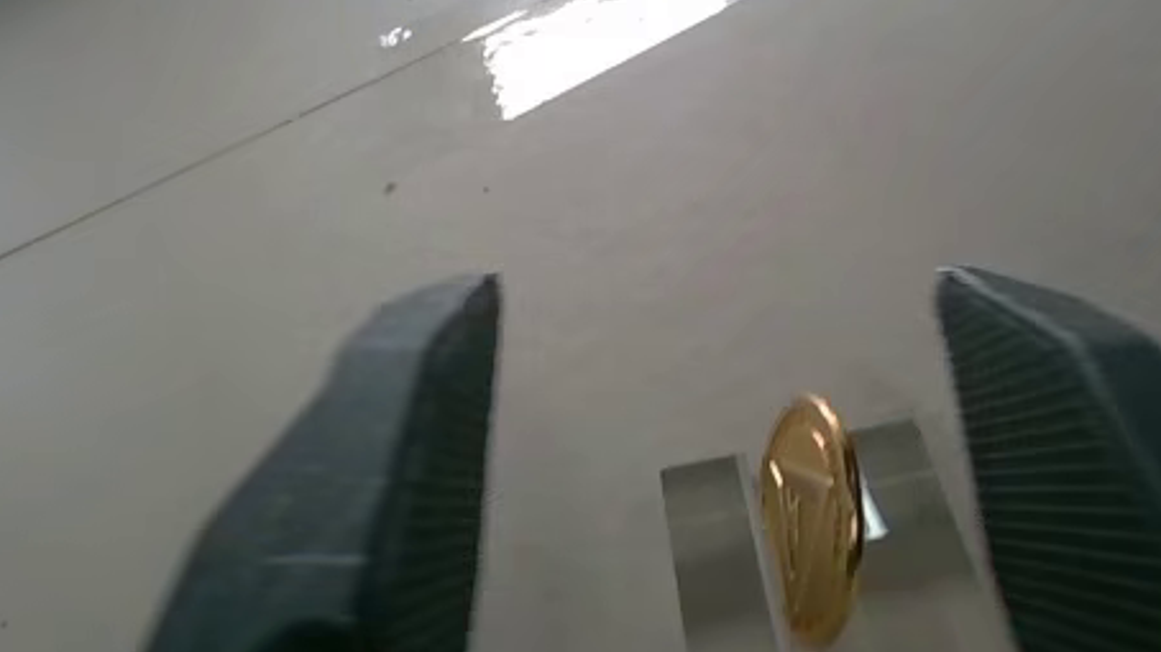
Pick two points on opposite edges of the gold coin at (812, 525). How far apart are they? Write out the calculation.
Actual size: about 2.4 cm
Opposite edges: (801, 398), (824, 645)
Size in pixels = sqrt((824 - 801)^2 + (645 - 398)^2) = 248 px
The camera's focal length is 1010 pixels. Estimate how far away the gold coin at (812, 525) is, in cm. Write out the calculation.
Depth = focal length * actual size / size in pixels = 1010 * 2.4 / 248 = 9.8 cm
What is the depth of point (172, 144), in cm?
22.5
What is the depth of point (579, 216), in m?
0.17
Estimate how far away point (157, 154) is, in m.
0.22
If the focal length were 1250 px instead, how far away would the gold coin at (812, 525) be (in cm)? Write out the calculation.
Depth = focal length * actual size / size in pixels = 1250 * 2.4 / 248 = 12.1 cm
